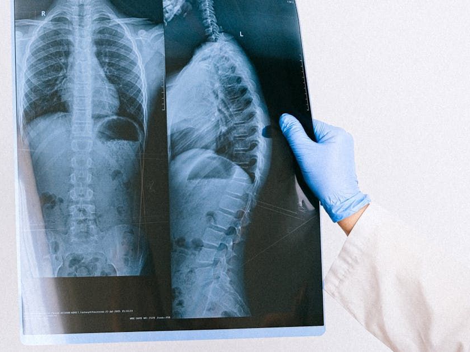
please estimate depth for the blue latex glove
(Unit: centimeters) Around 109.1 centimetres.
